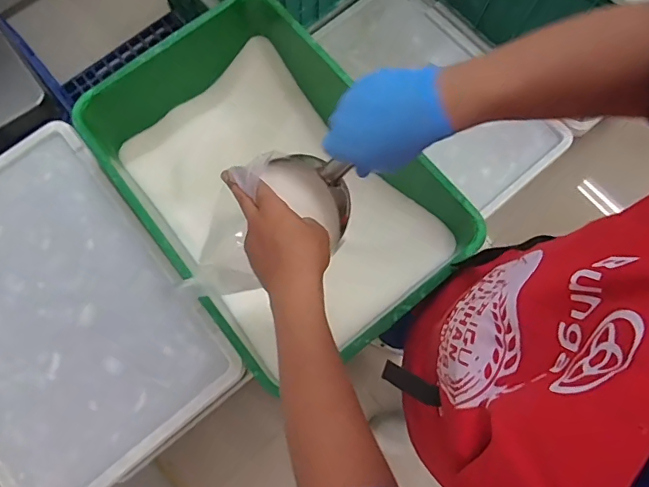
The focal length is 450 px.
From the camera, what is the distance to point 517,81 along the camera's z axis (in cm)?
36.0

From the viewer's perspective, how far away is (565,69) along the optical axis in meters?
0.356

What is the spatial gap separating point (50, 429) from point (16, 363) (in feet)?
0.436

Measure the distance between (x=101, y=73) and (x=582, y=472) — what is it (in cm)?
170.7

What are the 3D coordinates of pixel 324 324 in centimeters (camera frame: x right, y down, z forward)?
(-0.2, 7.3, 40.6)

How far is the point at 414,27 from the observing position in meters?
1.179

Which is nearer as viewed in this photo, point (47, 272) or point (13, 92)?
point (47, 272)

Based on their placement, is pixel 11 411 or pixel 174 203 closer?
pixel 11 411

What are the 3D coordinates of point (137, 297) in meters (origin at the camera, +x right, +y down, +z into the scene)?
(-0.338, 0.097, 0.779)

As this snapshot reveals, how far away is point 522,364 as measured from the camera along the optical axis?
12.84 inches

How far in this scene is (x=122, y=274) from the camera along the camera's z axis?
2.553 feet

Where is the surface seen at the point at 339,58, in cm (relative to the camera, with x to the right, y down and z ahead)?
(3.4, -46.7, 112.3)

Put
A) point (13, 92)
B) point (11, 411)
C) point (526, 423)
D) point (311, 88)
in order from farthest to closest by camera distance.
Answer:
point (13, 92), point (311, 88), point (11, 411), point (526, 423)

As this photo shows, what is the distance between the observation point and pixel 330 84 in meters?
0.900

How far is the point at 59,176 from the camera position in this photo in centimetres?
83.8

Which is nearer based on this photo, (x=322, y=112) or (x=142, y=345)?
(x=142, y=345)

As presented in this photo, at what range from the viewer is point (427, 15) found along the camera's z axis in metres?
1.180

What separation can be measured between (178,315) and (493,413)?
61.5 cm

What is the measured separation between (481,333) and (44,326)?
76.0 cm

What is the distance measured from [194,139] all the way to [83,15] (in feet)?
4.500

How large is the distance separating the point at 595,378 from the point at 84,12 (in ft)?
7.339

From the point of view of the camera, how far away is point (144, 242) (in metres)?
0.787

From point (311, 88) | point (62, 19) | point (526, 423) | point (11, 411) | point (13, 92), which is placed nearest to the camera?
point (526, 423)
